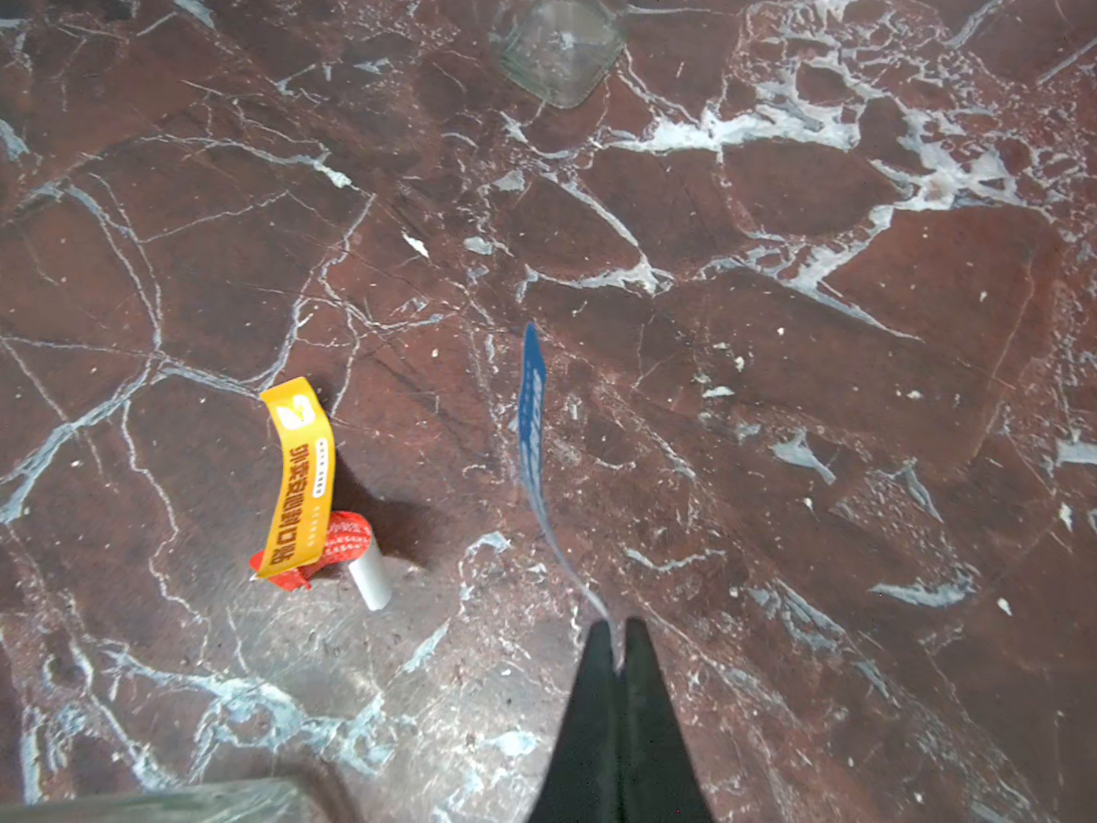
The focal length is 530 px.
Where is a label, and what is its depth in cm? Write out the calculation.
Location: (299, 525)
Edge pixels: (294, 568), (299, 378)
Apparent size = √((299 − 294)² + (568 − 378)²) = 190 px
Actual size ≈ 6.9 cm
Depth = focal length × actual size ÷ apparent size = 530 × 6.9 ÷ 190 = 19.2 cm
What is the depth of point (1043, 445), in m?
0.206
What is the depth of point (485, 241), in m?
0.235
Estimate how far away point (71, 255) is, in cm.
24.0
